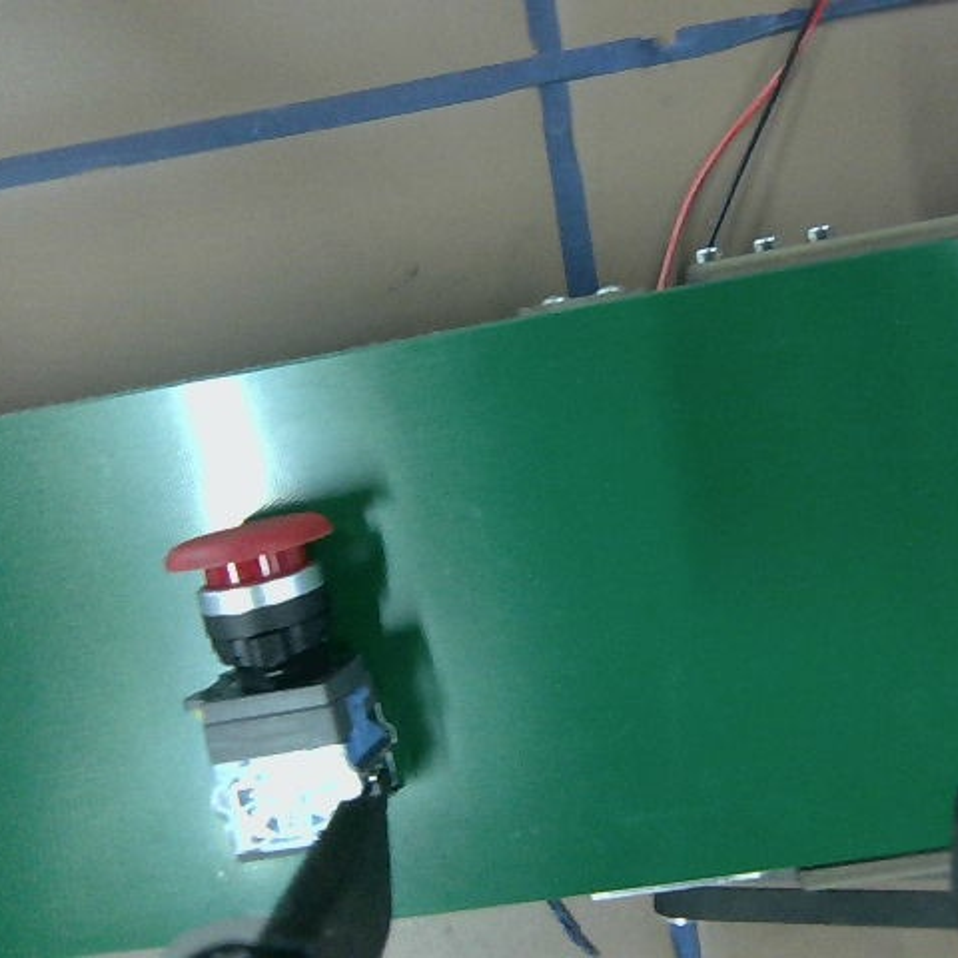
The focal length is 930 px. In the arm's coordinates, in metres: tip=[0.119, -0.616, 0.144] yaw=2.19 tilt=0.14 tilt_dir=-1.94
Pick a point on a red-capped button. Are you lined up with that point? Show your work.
Red-capped button: pixel (262, 549)
Going straight down, the gripper lands at: (667, 702)
Offset right in the picture ≈ -0.097 m
Offset up in the picture ≈ 0.043 m
Picture right, in the arm's axes = (cos(yaw), sin(yaw)) = (cos(2.19), sin(2.19)) = (-0.580, 0.814)
Picture up, in the arm's axes = (-sin(yaw), cos(yaw)) = (-0.814, -0.580)
Move = offset right × picture right + offset up × picture up = -0.097 × (-0.580, 0.814) + 0.043 × (-0.814, -0.580) = (0.021, -0.104) m
Goal = tip + move = (0.119, -0.616) + (0.021, -0.104) = (0.140, -0.720) m
Distance to move = √(0.021² + (-0.104)²) = 0.106 m
Lined up (within 0.02 m)? 0.106 ≥ 0.02, so no
